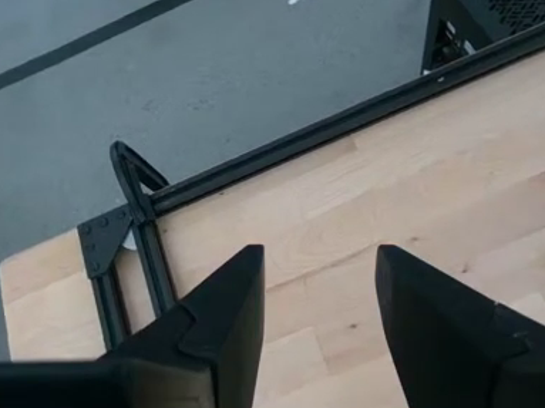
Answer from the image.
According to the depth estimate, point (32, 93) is 175.7 cm from the camera.
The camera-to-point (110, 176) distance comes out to 156.6 cm.
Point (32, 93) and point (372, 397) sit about 179.0 cm from each other.
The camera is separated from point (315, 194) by 46.4 cm.
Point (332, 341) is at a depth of 42.1 cm.
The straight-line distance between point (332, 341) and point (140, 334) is 37.8 cm.
